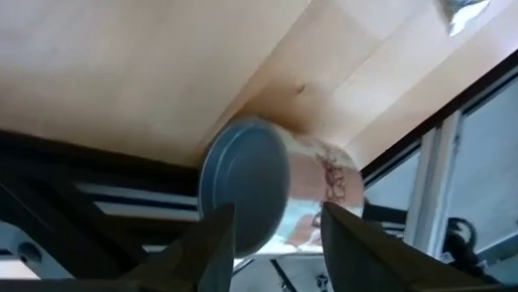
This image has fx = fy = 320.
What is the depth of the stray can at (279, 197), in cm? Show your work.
Actual size: about 5.8 cm
Edges: (258, 256), (301, 136)
Apparent size = sqrt((301 - 258)^2 + (256 - 136)^2) = 127 px
Depth = focal length * actual size / apparent size = 320 * 5.8 / 127 = 14.6 cm
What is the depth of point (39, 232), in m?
0.11
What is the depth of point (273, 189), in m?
0.14
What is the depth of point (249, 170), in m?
0.16
